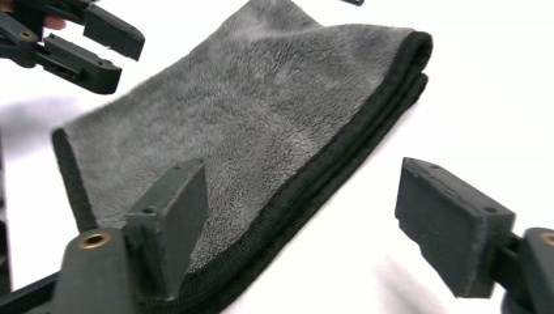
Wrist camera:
How far is the spot at pixel (536, 143) from me, looking through this camera? A rough figure will do. Answer in a sentence.

The spot at pixel (536, 143) sits about 139 mm away.

Could you estimate how far the spot at pixel (216, 79) is from the camera? A rough figure will do. Tell me briefly.

186 mm.

Please tell me the depth of the spot at pixel (383, 100) as seen from the camera. A rough figure will do. Tell me briefly.

146 mm from the camera.

